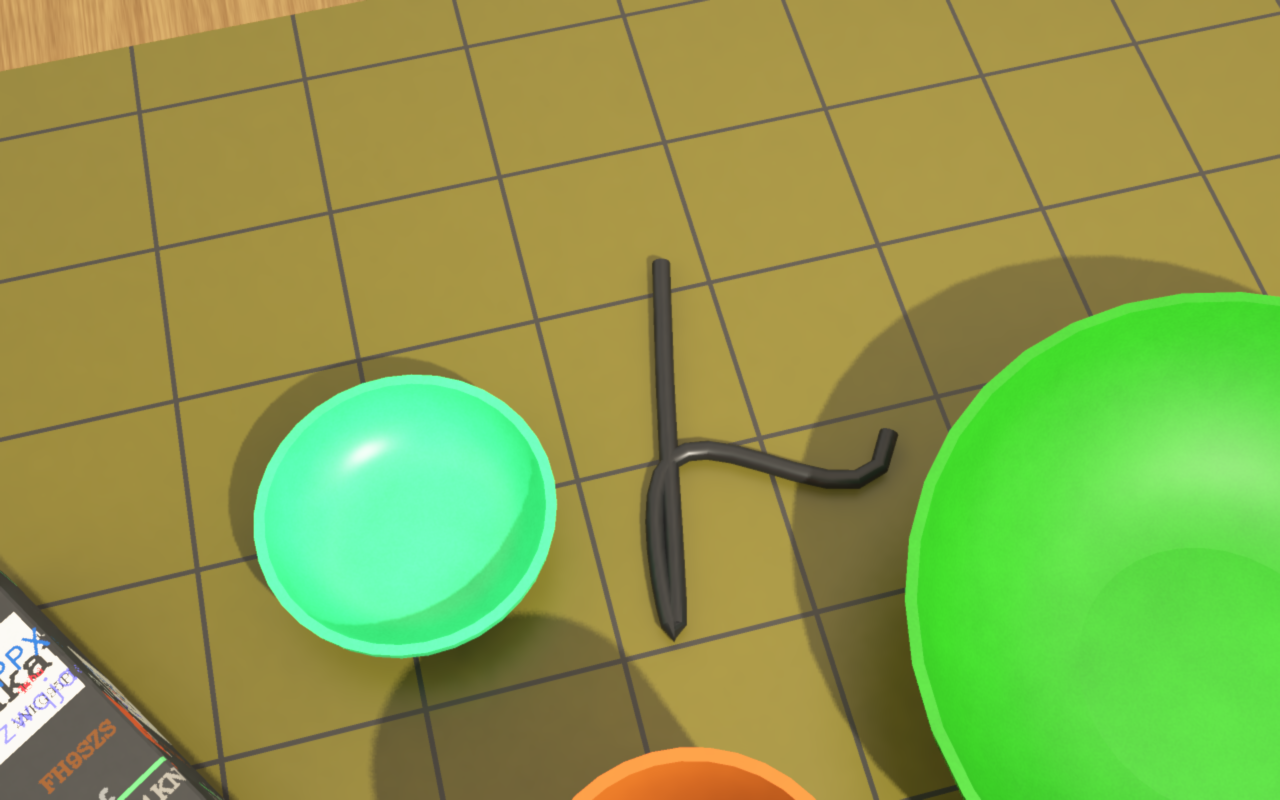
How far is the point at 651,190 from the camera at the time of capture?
492 millimetres

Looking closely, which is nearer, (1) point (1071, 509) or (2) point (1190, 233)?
(1) point (1071, 509)

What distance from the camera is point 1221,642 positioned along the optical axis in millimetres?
417

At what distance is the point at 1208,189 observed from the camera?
1.614 ft

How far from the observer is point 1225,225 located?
485mm

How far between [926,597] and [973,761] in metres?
0.044

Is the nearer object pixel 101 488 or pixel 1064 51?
pixel 101 488

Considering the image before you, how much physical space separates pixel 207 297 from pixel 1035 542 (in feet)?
0.891

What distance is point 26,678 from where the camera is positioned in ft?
1.144

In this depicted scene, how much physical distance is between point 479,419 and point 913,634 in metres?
0.147

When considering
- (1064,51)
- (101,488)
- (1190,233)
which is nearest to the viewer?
(101,488)

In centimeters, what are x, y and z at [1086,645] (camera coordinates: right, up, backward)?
(12.8, -7.0, -41.7)

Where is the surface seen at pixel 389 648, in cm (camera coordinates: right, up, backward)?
(-6.8, -6.8, -39.6)

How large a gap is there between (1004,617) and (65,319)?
308mm

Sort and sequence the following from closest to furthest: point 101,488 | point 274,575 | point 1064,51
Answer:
point 274,575 → point 101,488 → point 1064,51

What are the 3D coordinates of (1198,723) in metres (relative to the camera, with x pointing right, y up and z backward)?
(0.156, -0.091, -0.407)

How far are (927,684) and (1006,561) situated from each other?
72 millimetres

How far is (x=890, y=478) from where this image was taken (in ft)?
1.459

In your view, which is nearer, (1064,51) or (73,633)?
(73,633)

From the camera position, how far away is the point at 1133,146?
0.500 metres

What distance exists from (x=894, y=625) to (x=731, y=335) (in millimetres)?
107

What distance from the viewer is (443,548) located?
43.0 cm

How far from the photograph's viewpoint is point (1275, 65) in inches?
20.30
